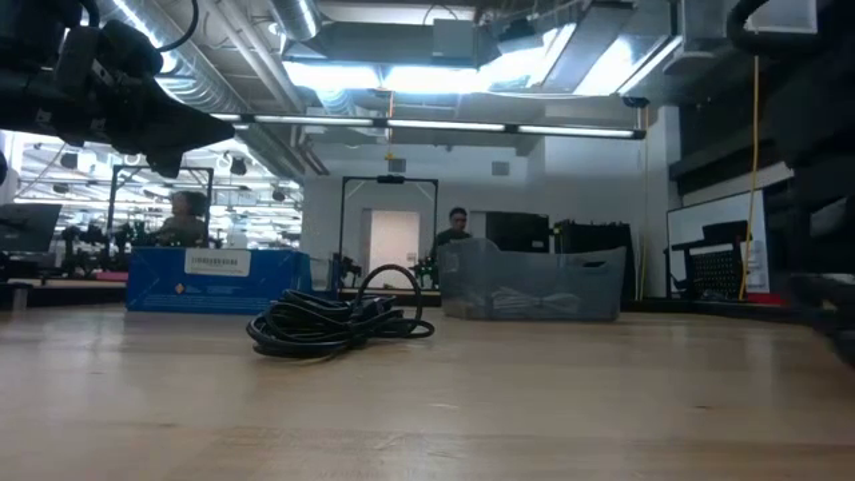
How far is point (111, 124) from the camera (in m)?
0.39
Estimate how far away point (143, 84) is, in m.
0.38
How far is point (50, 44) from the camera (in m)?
0.39
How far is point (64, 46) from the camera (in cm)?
31.6
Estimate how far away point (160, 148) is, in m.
0.41
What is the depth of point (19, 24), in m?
0.37
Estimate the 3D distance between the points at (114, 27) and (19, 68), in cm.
8.4
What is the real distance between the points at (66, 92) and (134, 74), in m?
0.12
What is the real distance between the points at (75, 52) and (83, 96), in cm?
3.3
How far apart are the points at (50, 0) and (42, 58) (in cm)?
5.0
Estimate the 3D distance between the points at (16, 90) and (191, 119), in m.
0.13
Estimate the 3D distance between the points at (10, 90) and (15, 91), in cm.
0.4
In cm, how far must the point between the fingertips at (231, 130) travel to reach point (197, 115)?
3.1
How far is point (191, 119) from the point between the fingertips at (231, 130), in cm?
3.4
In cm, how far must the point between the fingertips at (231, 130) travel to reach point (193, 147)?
4.1
